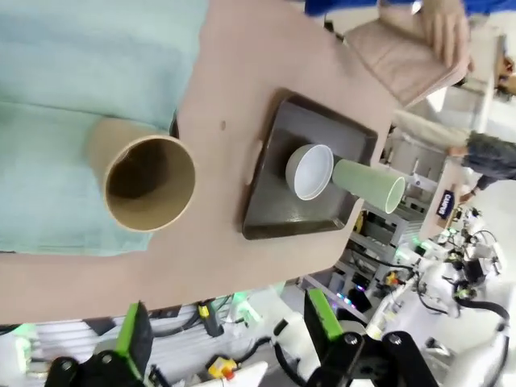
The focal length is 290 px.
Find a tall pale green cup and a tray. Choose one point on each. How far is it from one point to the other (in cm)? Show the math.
Tall pale green cup: pixel (382, 189), depth ≈ 57.9 cm
Tray: pixel (275, 214), depth ≈ 61.6 cm
Gap in the image plane ≈ 23.4 cm
Depth gap = 61.6 - 57.9 = 3.7 cm
Straight-line distance = √(gap in the image plane² + depth gap²) = √(23.4² + 3.7²) = 23.7 cm
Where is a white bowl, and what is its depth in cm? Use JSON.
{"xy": [309, 169], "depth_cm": 59.3}
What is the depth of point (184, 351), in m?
0.85
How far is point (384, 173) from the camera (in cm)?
59.8
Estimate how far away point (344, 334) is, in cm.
10.6
